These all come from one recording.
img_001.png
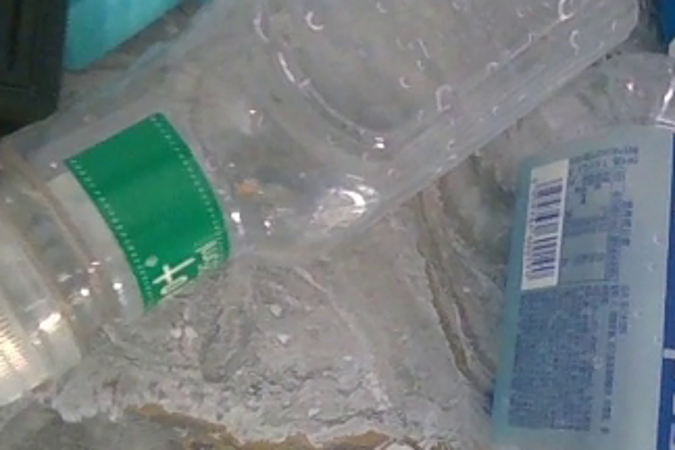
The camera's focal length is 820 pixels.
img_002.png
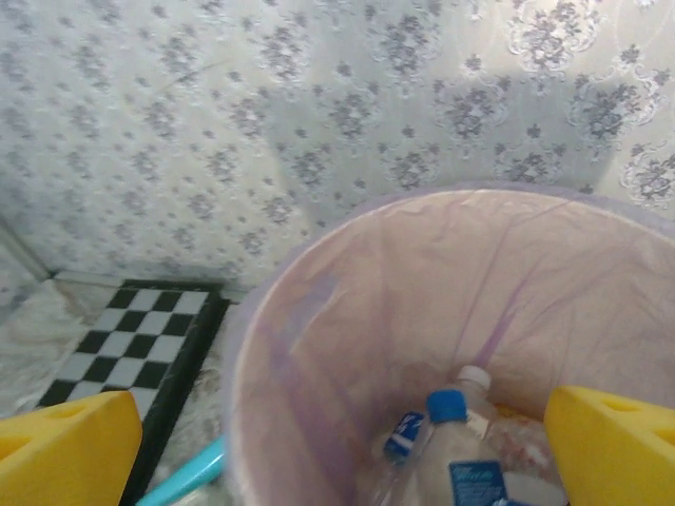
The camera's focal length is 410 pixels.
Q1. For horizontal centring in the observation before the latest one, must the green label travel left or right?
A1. right

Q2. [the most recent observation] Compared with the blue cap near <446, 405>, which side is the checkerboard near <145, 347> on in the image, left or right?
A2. left

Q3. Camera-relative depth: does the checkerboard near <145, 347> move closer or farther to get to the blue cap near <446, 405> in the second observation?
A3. closer

